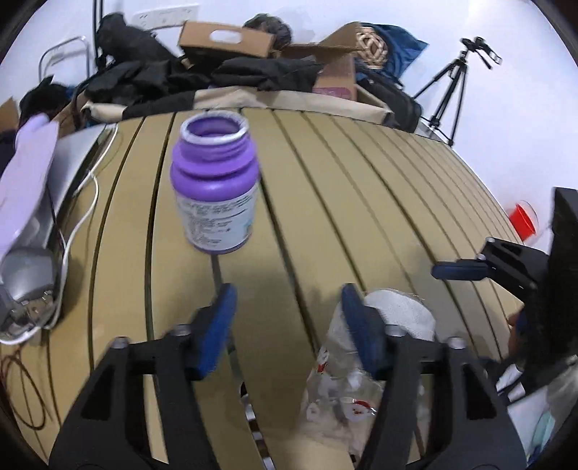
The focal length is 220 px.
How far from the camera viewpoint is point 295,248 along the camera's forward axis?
0.648 feet

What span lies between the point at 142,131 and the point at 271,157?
21.7 centimetres

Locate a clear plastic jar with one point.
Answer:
(343,385)

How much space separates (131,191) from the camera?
0.199 metres

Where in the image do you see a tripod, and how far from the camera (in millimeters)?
(452, 87), 680 millimeters

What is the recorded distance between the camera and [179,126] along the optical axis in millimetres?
290

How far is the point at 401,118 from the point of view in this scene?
463 mm

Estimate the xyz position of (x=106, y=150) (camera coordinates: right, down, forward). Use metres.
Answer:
(-0.236, -0.104, 0.206)

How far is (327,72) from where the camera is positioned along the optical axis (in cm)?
47.5

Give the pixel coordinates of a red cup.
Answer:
(522, 221)

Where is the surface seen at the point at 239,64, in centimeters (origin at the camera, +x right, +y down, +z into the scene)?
(-8.9, -31.1, 32.7)

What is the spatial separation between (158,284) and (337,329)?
0.135 meters

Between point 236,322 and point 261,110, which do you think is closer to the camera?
point 236,322

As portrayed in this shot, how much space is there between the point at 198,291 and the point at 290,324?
2.92 inches

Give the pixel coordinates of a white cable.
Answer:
(93, 205)

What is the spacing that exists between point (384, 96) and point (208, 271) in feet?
2.078

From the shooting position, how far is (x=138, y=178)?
212mm

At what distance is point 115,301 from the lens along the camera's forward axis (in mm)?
131

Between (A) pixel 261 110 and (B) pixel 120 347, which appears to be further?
(A) pixel 261 110

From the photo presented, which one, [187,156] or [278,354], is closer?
[187,156]

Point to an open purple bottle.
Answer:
(215, 188)

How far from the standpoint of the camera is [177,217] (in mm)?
192
